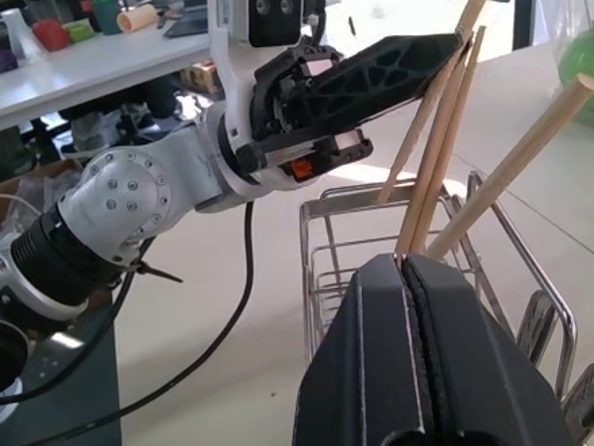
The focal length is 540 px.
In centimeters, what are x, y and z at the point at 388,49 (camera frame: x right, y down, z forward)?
(4.1, -7.8, 23.8)

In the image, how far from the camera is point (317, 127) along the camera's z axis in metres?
0.261

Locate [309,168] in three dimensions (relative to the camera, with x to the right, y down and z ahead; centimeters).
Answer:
(0.7, -2.9, 28.6)

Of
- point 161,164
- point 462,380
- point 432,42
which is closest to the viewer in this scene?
point 462,380

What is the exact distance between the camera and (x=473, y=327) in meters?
0.068

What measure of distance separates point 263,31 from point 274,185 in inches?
3.20

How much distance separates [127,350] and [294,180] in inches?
9.20

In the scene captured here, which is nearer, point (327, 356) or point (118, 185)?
point (327, 356)

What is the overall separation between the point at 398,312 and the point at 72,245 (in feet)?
0.922

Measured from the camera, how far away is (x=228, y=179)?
30.8 cm

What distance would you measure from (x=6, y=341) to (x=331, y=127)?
0.721ft

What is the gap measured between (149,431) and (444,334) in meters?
0.346

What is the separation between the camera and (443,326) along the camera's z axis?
0.068 meters

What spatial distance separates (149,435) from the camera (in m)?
0.362

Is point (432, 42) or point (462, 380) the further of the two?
point (432, 42)

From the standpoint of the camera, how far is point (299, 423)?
65mm

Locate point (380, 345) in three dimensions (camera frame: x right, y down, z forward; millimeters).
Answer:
(10, 15, 66)

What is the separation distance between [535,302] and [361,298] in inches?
5.48

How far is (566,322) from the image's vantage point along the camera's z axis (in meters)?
0.169

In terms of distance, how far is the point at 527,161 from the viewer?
0.610 feet

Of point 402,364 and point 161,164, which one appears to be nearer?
point 402,364

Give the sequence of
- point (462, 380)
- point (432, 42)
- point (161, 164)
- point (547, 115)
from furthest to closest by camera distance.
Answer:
1. point (161, 164)
2. point (432, 42)
3. point (547, 115)
4. point (462, 380)

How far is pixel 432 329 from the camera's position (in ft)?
0.226
